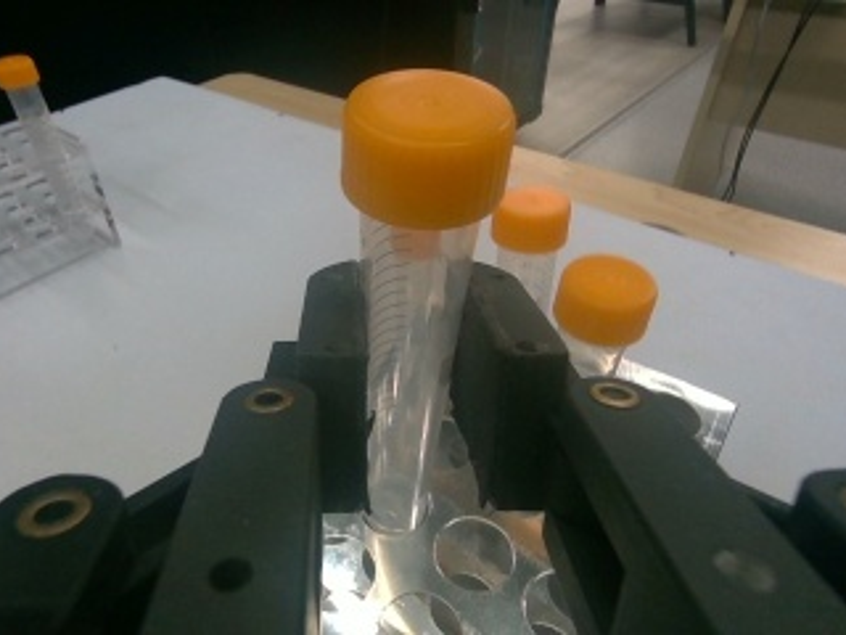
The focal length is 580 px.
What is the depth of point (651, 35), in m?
3.166
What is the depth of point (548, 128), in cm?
224.2
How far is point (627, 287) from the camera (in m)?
0.126
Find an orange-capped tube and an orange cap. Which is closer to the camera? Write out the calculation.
Orange-capped tube: pixel (532, 212), depth ≈ 15.3 cm
Orange cap: pixel (606, 295), depth ≈ 12.5 cm
Comparison: 12.5 < 15.3
Closer to the camera: orange cap
